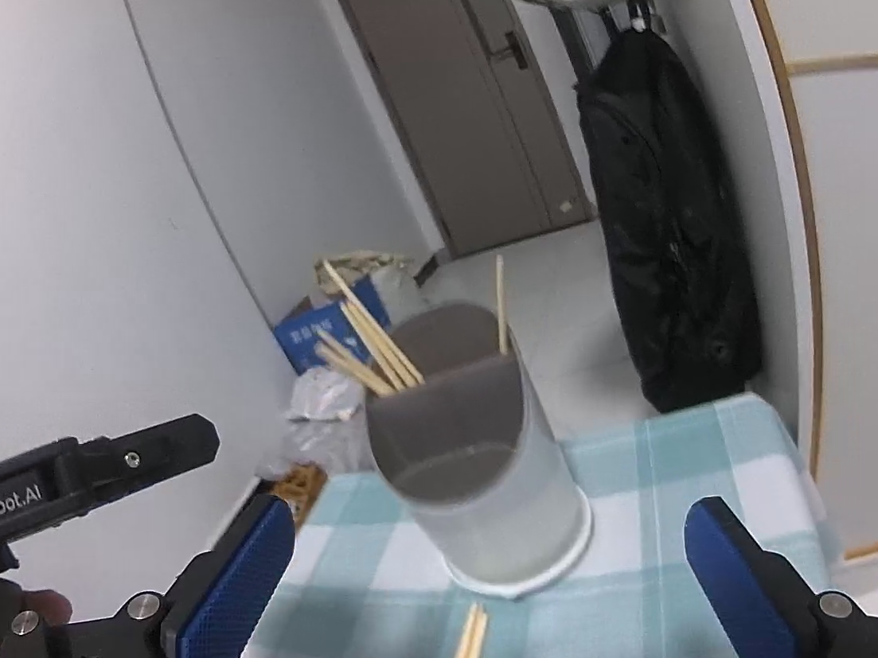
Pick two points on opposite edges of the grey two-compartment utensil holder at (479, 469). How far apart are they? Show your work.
Actual span ≈ 20.2 cm
Edges: (407, 320), (530, 590)
Span in the image = √((530 − 407)² + (590 − 320)²) = 297 px
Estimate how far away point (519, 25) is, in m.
2.05
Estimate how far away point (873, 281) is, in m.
0.30
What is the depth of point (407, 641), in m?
0.30
